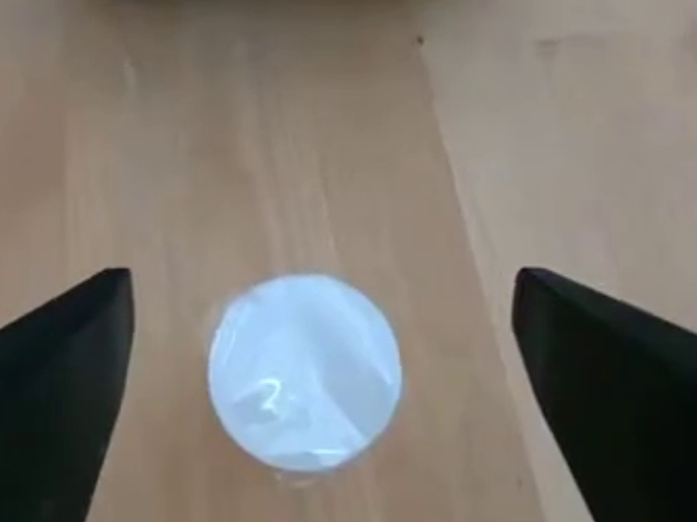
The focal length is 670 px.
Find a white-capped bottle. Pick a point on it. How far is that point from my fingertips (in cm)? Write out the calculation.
Where the fingertips would meet: pixel (321, 291), depth ~ 10.9 cm
White-capped bottle: pixel (304, 377), depth ~ 15.3 cm
Ahead = object depth - fingertip depth = 15.3 - 10.9 = 4.4 cm
Right of the fingertips ~ 0.0 cm
Down from the fingertips ~ 2.7 cm
Total distance = sqrt(ahead**2 + right**2 + down**2) = sqrt(4.4**2 + 0.0**2 + 2.7**2) = 5.2 cm
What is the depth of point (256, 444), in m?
0.148
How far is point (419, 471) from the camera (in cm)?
20.5
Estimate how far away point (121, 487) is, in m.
0.204
